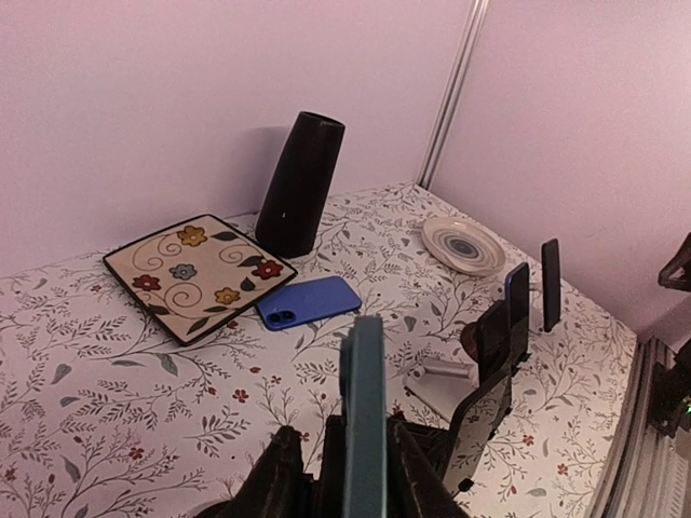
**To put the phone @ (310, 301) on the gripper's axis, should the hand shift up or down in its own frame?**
down

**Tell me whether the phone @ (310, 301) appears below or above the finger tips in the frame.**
above

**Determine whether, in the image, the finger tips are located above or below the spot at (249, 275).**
below

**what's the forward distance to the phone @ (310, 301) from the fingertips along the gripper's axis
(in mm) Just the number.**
362

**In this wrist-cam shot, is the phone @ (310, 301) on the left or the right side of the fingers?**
left

